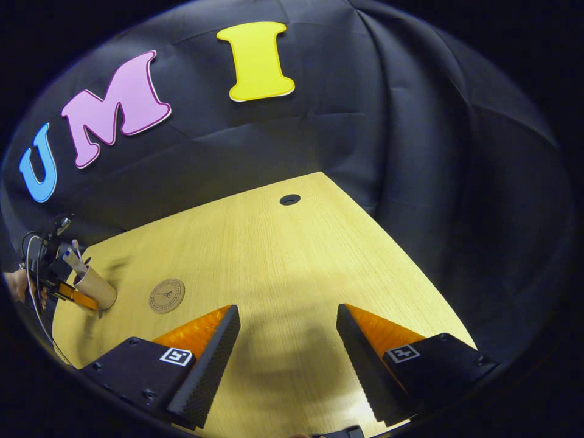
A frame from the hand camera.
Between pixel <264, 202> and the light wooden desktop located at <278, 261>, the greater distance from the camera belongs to pixel <264, 202>.
